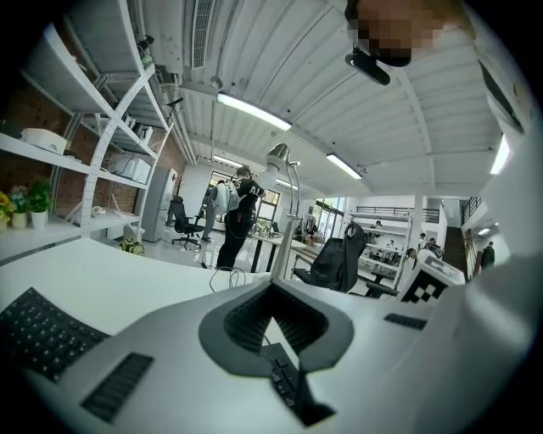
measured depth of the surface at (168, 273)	0.3 metres
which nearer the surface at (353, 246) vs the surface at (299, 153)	the surface at (353, 246)
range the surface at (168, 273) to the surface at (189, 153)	4.5 metres
